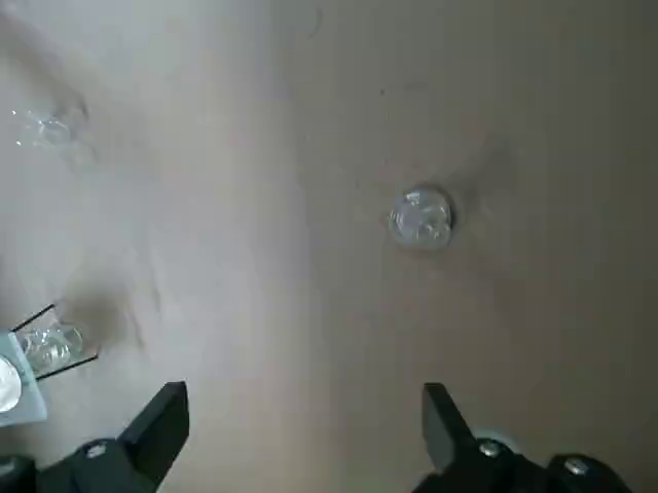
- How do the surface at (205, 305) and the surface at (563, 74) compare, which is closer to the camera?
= surface at (563, 74)
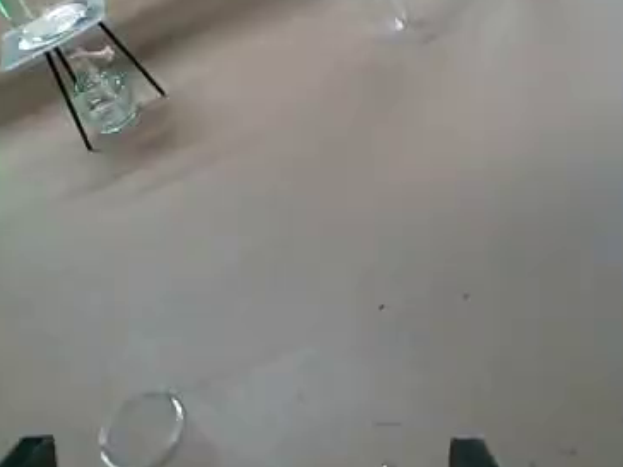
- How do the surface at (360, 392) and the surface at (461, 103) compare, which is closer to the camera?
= surface at (360, 392)
